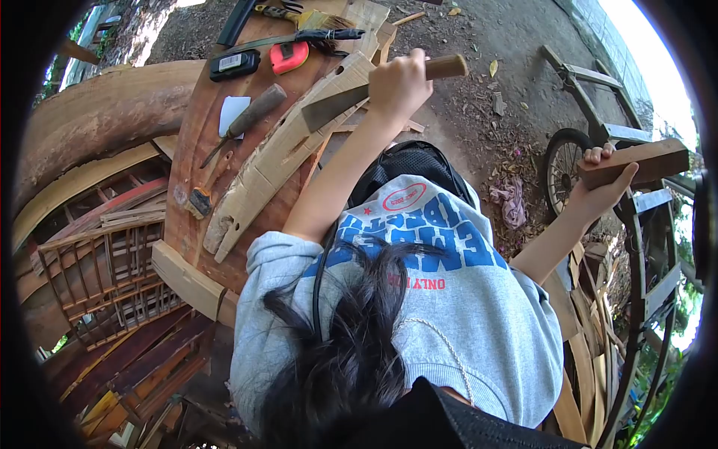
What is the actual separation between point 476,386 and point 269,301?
0.193 meters

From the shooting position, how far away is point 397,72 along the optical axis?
0.220 m

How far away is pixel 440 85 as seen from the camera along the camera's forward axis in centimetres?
105.9

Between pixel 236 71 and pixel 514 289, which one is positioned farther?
pixel 236 71

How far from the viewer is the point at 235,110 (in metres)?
0.331

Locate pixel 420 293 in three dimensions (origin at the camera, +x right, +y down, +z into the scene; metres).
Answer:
(0.056, 0.063, 0.210)

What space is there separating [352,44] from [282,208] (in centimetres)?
32.5

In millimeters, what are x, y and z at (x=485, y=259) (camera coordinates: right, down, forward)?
(124, 32, 207)

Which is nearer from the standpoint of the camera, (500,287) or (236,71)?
(500,287)

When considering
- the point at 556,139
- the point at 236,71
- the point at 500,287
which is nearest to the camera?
the point at 500,287

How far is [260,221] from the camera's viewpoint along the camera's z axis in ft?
1.372

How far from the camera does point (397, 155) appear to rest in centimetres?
37.5

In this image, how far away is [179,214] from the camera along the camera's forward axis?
0.413 meters

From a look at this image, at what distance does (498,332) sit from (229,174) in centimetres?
48.2

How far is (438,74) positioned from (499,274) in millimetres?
239

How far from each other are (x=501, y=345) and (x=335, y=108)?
36.0 centimetres

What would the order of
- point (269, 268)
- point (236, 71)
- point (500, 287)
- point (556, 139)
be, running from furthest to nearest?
point (556, 139) → point (236, 71) → point (269, 268) → point (500, 287)

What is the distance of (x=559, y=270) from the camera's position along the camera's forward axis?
1.153m

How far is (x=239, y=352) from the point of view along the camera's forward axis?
0.167m

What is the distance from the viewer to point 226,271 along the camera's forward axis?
1.526 feet

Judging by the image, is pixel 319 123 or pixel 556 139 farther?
pixel 556 139

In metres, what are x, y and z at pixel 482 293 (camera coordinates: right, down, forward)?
(0.115, 0.063, 0.192)

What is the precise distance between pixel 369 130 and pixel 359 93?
2.94 inches
